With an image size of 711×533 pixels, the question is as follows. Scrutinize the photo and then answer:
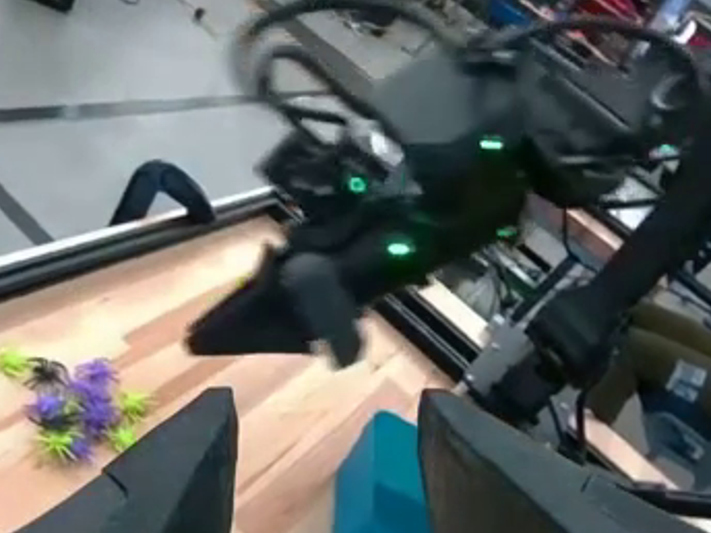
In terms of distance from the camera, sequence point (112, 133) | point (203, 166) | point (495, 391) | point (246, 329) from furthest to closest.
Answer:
point (203, 166)
point (112, 133)
point (495, 391)
point (246, 329)

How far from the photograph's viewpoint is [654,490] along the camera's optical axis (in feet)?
2.399

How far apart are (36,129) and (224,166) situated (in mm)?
836

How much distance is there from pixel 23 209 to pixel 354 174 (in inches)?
73.54

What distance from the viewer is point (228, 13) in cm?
459.6

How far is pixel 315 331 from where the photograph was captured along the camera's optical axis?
1.063ft

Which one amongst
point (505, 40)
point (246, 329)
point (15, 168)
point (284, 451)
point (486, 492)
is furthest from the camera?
point (15, 168)

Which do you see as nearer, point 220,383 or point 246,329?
point 246,329

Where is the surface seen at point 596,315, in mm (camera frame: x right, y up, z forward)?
(233, -49, 686)

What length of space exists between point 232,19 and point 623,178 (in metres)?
4.592

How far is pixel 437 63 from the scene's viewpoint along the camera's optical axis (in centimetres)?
33.7

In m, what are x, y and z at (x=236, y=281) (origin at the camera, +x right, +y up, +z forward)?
(-0.125, -0.016, 0.689)

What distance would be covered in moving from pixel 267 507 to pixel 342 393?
0.582 ft

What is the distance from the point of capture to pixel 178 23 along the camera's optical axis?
3.954m

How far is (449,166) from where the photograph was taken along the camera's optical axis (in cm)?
32.5

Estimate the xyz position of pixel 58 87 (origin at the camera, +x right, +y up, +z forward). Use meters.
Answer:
(-1.203, 0.727, 2.629)

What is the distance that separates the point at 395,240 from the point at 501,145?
0.080m

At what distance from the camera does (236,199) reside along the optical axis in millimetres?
789

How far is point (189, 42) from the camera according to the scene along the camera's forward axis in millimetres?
3832

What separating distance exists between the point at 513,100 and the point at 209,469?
29.3 cm

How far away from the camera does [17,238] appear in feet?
6.005

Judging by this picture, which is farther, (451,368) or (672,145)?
(451,368)

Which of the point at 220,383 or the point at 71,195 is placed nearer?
the point at 220,383
